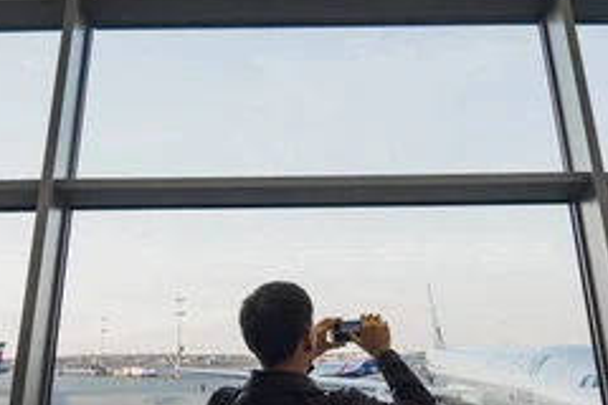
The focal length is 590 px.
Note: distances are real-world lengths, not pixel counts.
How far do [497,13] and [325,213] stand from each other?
92 cm

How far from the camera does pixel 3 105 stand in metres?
1.97

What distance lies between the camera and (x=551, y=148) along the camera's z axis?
1.86 meters

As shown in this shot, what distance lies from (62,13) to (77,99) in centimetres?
32

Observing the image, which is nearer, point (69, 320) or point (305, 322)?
point (305, 322)

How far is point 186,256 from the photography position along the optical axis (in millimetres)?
1804

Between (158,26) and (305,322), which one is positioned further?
(158,26)

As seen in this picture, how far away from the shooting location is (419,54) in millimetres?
2072

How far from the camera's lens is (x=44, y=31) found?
2.06 metres

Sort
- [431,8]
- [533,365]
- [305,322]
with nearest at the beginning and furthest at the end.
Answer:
1. [305,322]
2. [533,365]
3. [431,8]

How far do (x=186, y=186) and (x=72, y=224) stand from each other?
37 cm

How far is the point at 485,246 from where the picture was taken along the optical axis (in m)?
1.79

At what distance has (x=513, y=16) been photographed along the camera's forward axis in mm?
2028

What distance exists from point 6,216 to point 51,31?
0.69 meters

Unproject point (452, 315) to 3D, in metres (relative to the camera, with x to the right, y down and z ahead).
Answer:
(0.45, 0.35, 1.78)

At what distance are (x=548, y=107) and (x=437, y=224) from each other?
1.80 ft

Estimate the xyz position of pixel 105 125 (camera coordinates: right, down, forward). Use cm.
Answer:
(-64, -24, 188)

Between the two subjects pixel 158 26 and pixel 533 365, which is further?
pixel 158 26

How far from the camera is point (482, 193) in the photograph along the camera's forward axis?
5.67ft

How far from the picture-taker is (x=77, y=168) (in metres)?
1.82

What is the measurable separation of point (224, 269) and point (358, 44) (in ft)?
3.03

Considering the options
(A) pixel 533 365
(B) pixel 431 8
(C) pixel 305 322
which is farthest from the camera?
(B) pixel 431 8

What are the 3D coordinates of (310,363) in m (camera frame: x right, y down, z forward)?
(0.01, 0.31, 1.11)
